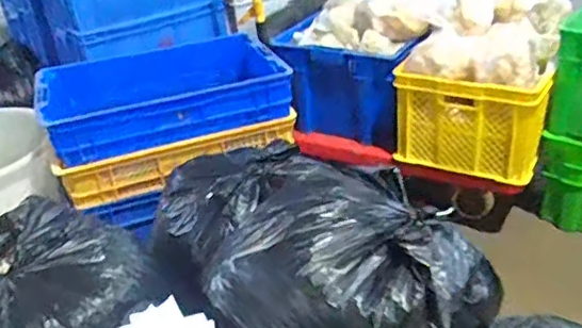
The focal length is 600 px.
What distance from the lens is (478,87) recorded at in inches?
64.67

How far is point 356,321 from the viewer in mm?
853

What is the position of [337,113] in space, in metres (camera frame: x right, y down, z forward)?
(0.150, -0.164, 1.946)

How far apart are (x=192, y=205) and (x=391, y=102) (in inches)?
31.48

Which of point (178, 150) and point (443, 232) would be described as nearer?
point (443, 232)

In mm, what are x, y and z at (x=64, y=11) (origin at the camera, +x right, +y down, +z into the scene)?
(-786, -531, 2084)

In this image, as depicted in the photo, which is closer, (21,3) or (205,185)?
(205,185)

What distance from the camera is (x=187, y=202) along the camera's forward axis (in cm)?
127.0

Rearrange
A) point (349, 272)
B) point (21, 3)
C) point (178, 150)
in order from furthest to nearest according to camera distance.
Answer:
1. point (21, 3)
2. point (178, 150)
3. point (349, 272)

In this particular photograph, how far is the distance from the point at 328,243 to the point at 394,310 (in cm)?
13.5

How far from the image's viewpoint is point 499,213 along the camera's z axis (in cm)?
191.2

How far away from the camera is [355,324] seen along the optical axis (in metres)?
0.853

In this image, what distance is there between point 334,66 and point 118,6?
843mm

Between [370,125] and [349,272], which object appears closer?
[349,272]

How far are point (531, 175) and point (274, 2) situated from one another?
122.1 centimetres

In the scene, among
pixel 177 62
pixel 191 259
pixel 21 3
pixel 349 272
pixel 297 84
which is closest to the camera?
pixel 349 272

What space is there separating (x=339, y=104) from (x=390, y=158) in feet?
0.774

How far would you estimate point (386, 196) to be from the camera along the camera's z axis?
102.4 centimetres

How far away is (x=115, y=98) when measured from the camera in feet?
5.706

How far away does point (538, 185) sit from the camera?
1.834m

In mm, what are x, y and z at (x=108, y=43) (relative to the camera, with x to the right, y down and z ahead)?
(-657, -435, 2157)

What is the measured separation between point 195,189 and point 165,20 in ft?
3.784

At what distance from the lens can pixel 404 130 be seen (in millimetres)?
1810
